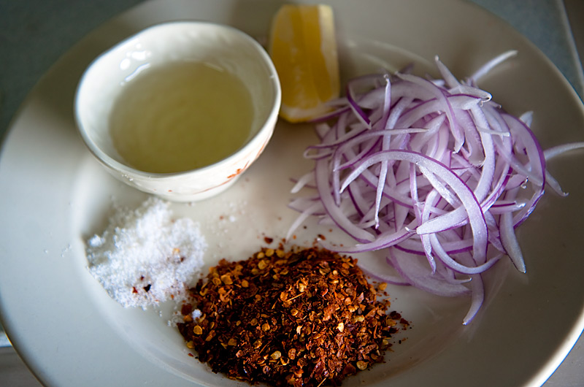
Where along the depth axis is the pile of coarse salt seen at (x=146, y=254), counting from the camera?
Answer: 0.315 m
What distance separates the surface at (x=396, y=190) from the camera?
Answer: 0.316 m
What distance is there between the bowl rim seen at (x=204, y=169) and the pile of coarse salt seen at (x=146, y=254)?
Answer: 0.050 m
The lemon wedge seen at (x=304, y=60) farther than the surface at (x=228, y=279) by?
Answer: 0.047 m
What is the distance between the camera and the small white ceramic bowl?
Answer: 0.336 m
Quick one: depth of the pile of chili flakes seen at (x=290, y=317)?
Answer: 0.288 m
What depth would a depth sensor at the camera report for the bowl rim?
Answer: 0.294 m
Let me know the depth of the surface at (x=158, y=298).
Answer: 0.309 m
